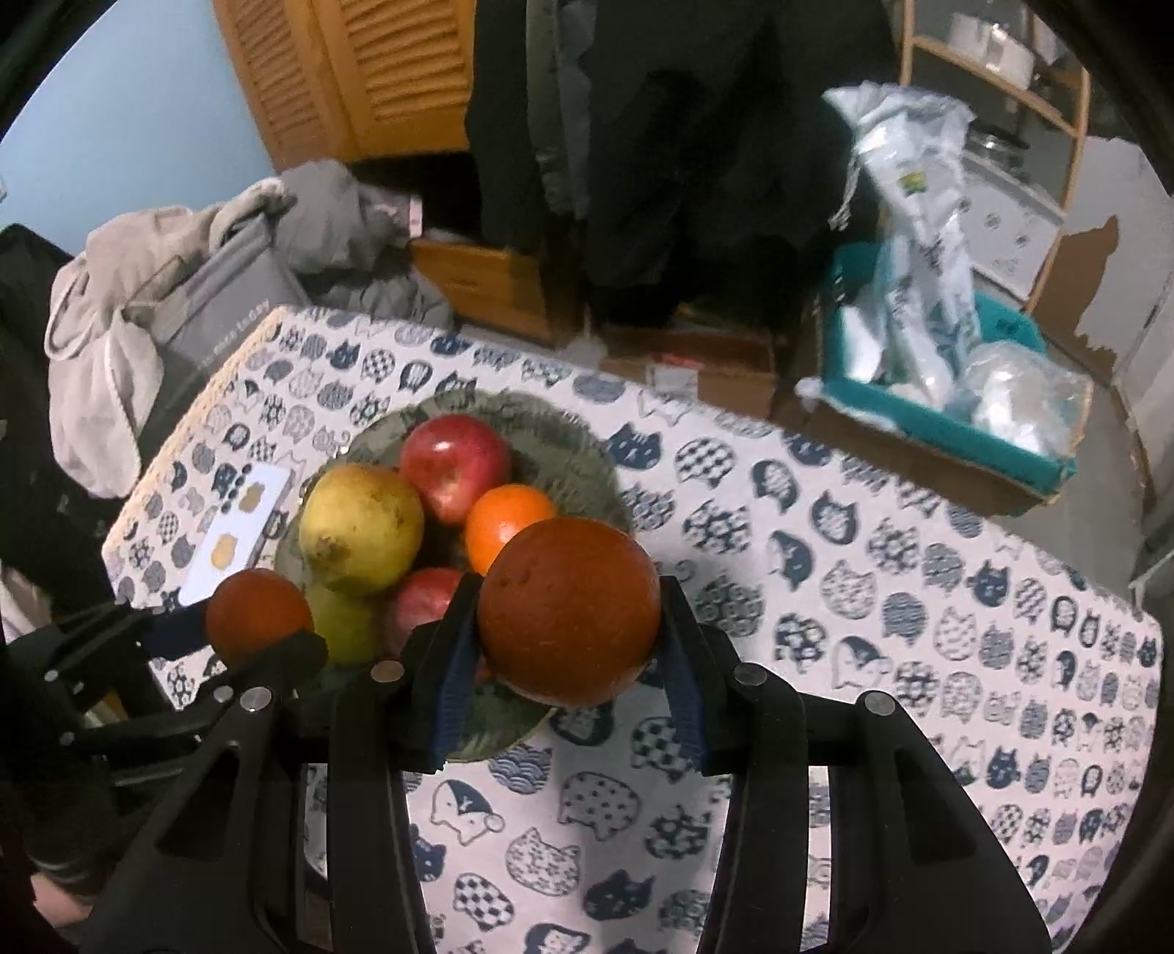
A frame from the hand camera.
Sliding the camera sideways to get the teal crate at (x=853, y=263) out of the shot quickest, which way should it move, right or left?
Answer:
Left
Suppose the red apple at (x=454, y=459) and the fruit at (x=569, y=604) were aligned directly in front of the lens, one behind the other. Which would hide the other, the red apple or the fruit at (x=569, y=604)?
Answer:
The fruit
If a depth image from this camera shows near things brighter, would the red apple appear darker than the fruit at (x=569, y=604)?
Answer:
Yes
